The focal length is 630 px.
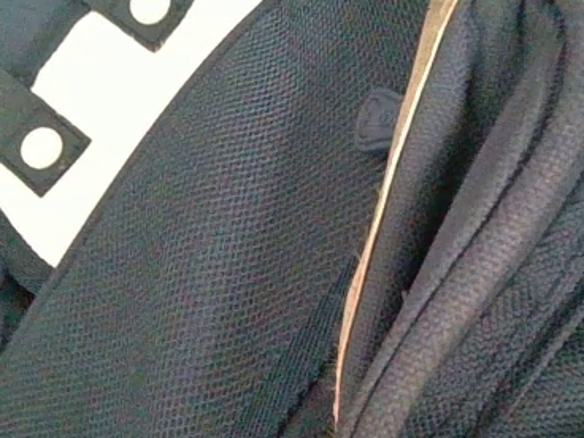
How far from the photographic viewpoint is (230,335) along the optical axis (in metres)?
0.113

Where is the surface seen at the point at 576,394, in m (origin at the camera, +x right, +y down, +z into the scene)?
(0.041, 0.025, 0.086)

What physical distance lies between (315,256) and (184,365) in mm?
31

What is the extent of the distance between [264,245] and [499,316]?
0.047 m

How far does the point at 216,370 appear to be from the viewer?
0.112 meters

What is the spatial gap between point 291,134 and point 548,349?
64 millimetres

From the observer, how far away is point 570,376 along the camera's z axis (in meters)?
0.087

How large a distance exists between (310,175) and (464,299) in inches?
2.29

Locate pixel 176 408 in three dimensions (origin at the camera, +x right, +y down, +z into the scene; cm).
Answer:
(-2.1, 3.4, 11.2)

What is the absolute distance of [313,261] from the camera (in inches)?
4.57

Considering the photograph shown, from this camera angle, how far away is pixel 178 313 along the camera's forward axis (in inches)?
4.63

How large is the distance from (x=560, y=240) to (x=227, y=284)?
59 millimetres

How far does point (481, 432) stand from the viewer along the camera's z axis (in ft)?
0.286

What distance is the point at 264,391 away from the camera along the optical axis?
0.361 feet

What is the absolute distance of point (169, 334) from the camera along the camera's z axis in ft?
0.384

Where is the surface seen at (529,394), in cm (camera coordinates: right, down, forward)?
(3.5, 2.6, 8.7)

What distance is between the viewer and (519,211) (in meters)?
0.068

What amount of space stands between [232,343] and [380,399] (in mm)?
49
